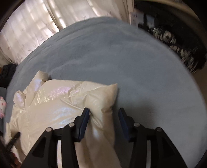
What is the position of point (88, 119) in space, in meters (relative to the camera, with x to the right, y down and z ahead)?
(-0.022, 0.042, 0.104)

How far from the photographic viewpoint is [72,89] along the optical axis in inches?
6.06

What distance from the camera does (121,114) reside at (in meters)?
0.099

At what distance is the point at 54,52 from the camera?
33.7 cm

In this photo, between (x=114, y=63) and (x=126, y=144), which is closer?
(x=126, y=144)

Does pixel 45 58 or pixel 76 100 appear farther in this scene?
pixel 45 58

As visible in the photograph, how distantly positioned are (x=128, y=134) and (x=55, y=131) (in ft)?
0.254

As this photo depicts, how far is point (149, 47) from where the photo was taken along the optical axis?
222 mm

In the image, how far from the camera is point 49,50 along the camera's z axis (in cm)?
37.7

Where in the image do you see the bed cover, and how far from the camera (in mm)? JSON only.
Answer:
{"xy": [123, 54], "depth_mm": 221}

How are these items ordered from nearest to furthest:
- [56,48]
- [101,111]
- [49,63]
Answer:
1. [101,111]
2. [49,63]
3. [56,48]

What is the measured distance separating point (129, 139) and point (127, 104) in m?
0.092

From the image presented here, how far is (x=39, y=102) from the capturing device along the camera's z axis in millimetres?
156

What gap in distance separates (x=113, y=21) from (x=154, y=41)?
374mm

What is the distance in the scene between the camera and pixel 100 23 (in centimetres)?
42.7

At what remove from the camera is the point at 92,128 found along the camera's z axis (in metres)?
0.100

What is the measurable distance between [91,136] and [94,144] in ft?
0.039

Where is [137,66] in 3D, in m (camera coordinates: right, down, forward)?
(0.087, -0.059, 0.189)
